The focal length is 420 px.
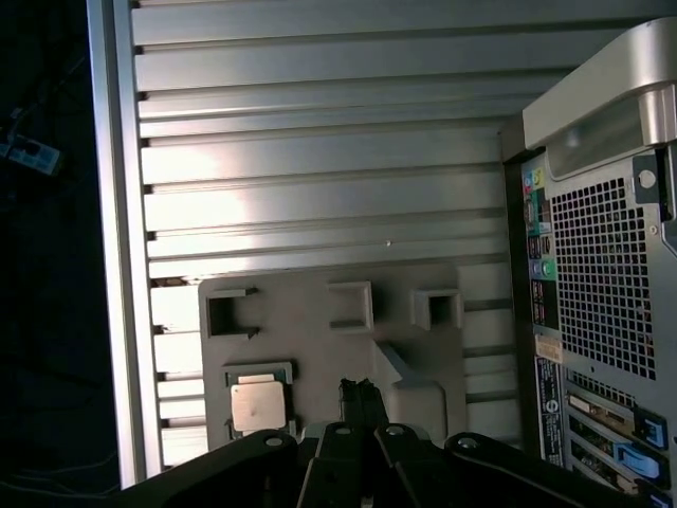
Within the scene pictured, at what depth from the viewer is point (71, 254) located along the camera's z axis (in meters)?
1.173

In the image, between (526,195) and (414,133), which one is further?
(414,133)

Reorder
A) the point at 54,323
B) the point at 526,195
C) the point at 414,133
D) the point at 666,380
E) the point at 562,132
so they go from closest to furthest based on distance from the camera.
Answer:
the point at 666,380
the point at 562,132
the point at 526,195
the point at 414,133
the point at 54,323

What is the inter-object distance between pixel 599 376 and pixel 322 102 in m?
0.291

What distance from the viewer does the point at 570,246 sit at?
284mm

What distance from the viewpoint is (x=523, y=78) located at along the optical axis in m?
0.360

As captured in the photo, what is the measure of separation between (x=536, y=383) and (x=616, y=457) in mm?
102

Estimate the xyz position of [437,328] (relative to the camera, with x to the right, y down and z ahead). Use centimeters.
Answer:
(8.4, 5.5, 34.9)

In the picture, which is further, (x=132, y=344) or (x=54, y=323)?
(x=54, y=323)

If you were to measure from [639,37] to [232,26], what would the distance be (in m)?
0.298

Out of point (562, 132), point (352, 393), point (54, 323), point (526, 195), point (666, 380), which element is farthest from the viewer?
point (54, 323)

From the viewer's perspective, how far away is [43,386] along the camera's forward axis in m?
1.170

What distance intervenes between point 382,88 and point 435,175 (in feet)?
0.286

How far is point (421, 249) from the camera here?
0.360 m

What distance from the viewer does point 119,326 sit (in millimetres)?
353

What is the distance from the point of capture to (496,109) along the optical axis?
36.0 cm

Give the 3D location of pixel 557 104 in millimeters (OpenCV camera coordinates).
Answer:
(139, -99, 260)

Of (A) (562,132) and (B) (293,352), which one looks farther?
(B) (293,352)

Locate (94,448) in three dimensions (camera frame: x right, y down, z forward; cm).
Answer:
(-68.4, 52.7, 117.3)

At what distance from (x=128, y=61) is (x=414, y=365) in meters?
0.355

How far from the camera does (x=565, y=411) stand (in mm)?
337

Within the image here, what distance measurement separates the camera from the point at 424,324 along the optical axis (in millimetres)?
321

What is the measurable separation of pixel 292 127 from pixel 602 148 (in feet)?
0.754
